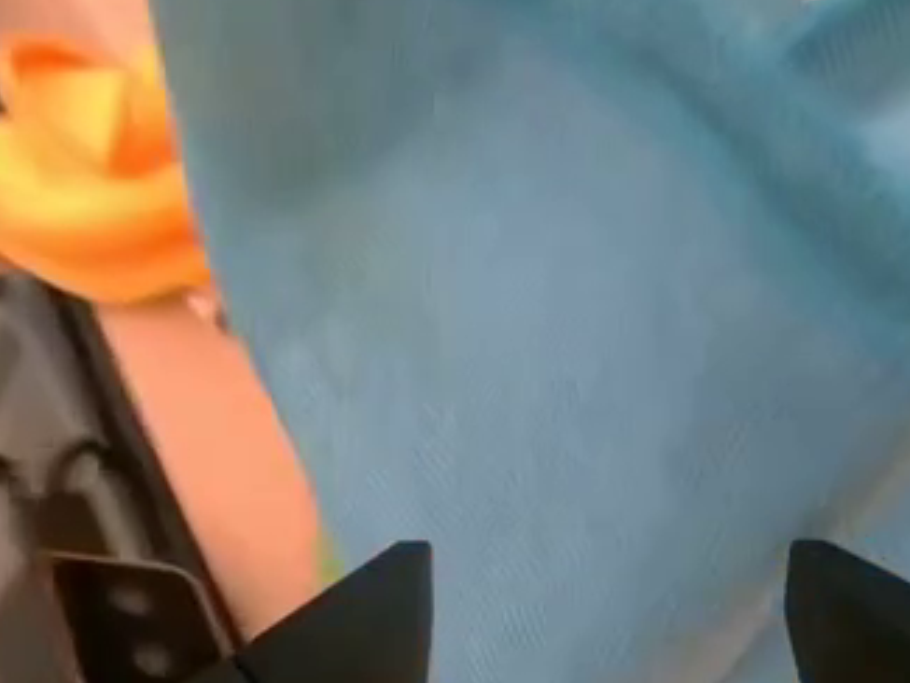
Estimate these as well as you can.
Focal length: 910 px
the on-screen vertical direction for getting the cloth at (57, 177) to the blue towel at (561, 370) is down
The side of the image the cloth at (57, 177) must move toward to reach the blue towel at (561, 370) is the right.
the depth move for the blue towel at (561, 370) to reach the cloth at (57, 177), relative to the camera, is farther
